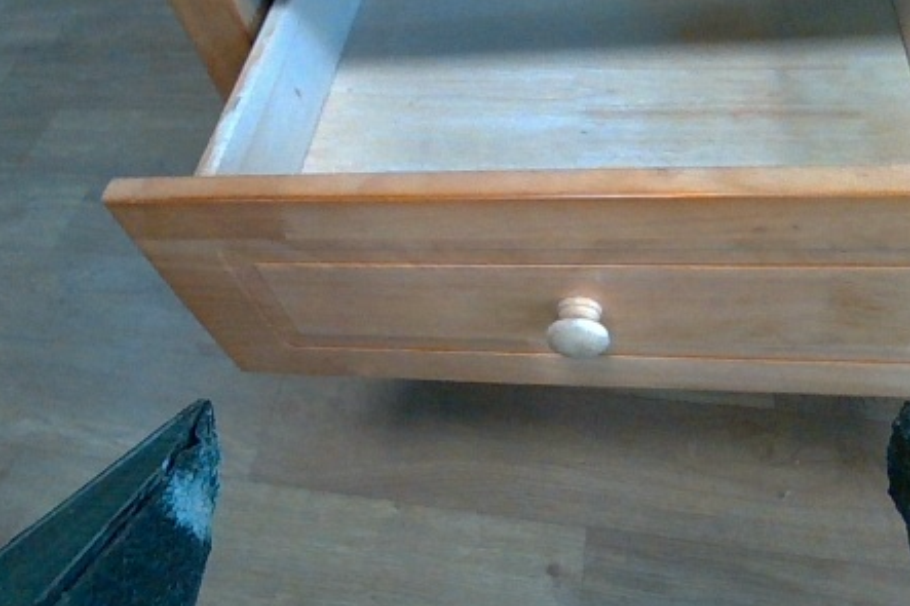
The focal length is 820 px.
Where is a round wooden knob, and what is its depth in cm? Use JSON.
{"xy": [578, 335], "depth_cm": 33.0}
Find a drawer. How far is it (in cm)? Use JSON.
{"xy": [409, 198], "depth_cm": 29.4}
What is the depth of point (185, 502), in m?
0.088
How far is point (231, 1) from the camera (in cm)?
43.0
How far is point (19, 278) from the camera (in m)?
0.882
